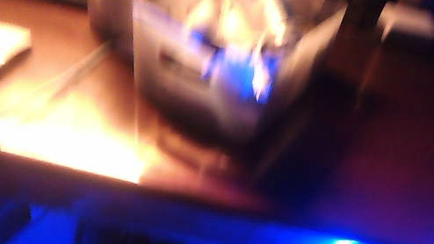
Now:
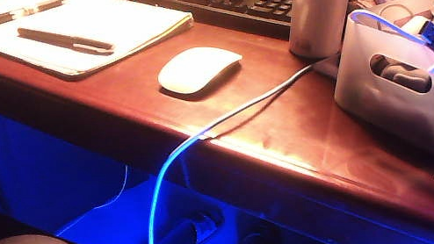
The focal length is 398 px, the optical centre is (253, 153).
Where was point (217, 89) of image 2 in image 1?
[3, 77]
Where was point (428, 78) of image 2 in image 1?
[205, 75]
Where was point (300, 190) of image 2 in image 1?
[97, 187]
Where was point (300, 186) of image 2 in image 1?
[96, 183]
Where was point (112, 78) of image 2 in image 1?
out of view
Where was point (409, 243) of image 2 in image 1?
[200, 221]
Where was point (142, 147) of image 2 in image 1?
out of view
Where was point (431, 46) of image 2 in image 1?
[205, 44]
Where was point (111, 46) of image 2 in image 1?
out of view
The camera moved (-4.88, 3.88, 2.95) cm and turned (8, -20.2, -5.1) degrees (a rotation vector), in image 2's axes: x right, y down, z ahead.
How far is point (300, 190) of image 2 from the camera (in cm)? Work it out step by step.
Same point in image 1: (97, 187)
Lens distortion: small
With the camera's turn undone = (97, 187) rotated by (-8, 20.2, 5.1) degrees = (239, 233)
Parallax in x = 239 - 300 = -61 px
Pixels from centre = 239 - 253 = -14 px
Depth = (focal length * move right - pixels from centre * move ahead) / parallax = (398 * (-4.88) - (-14) * 2.95) / (-61) = (-1942.24 - (-41.3)) / (-61) = -1900.94 / (-61) = 31.2 cm
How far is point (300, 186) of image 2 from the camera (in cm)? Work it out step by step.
Same point in image 1: (96, 183)
Lens distortion: small
With the camera's turn undone = (96, 183) rotated by (-8, 20.2, 5.1) degrees = (238, 229)
Parallax in x = 238 - 300 = -62 px
Pixels from centre = 238 - 253 = -15 px
Depth = (focal length * move right - pixels from centre * move ahead) / parallax = (398 * (-4.88) - (-15) * 2.95) / (-62) = (-1942.24 - (-44.25)) / (-62) = -1897.99 / (-62) = 30.6 cm
